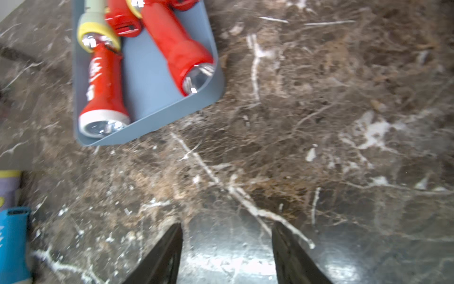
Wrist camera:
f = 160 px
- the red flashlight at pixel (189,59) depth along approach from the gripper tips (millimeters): 93
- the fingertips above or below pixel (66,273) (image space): above
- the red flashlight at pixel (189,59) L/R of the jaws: left
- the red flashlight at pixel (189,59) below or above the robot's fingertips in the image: above
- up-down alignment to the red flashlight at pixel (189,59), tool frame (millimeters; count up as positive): 85
